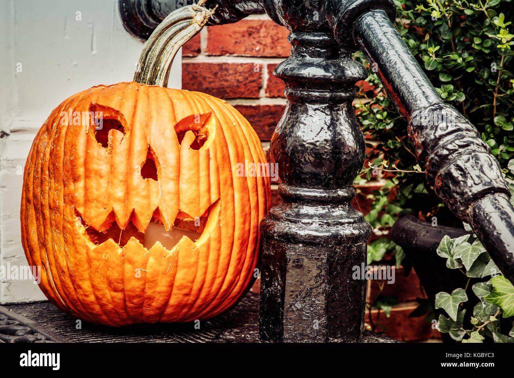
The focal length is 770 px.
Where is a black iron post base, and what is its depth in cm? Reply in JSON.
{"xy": [315, 194], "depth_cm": 94.0}
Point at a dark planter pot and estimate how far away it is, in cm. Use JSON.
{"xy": [429, 258], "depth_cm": 121.9}
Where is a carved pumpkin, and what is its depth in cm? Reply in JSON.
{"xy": [144, 204], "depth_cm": 99.6}
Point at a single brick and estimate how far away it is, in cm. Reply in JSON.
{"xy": [248, 39], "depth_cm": 143.1}
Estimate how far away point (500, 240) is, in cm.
76.6
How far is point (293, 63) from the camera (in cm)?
94.4
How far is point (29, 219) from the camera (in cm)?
104.8
